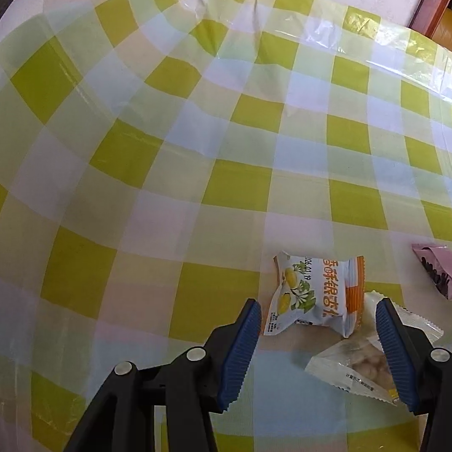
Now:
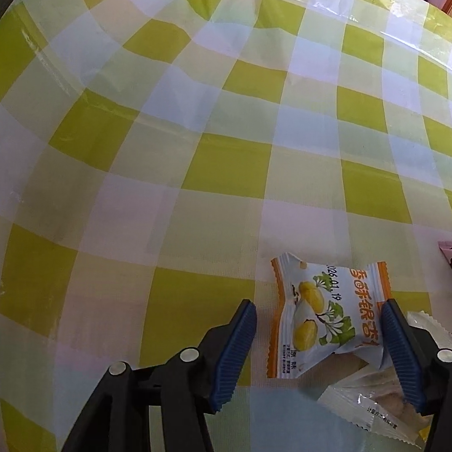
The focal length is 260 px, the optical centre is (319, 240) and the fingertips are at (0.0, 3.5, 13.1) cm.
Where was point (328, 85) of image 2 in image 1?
[319, 114]
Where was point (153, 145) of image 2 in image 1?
[176, 169]
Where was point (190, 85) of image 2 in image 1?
[203, 118]
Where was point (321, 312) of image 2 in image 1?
[294, 287]
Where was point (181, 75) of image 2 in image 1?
[195, 108]
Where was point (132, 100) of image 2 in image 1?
[157, 130]
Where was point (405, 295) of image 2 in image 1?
[380, 286]
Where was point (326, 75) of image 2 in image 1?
[318, 105]
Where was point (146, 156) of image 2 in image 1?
[171, 177]
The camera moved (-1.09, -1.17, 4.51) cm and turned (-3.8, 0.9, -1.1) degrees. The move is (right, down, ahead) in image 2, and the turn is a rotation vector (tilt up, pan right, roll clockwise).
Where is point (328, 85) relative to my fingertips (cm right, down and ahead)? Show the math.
Same point in image 1: (319, 114)
Lens distortion: too large to triangulate
Estimated depth ≈ 24.3 cm
Right of the camera ≈ 1.0 cm
Down from the camera ≈ -16.6 cm
Offset = (right, down, depth) − fingertips = (1.0, -16.6, 24.3) − (0.0, 3.5, 13.1) = (1.0, -20.1, 11.2) cm
Between the fingers? no
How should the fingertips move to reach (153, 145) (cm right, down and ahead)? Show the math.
Same point in image 1: (176, 169)
Lens distortion: too large to triangulate
Estimated depth ≈ 14.7 cm
Right of the camera ≈ -11.7 cm
Down from the camera ≈ -6.7 cm
Offset = (right, down, depth) − fingertips = (-11.7, -6.7, 14.7) − (0.0, 3.5, 13.1) = (-11.7, -10.2, 1.6) cm
Between the fingers? no
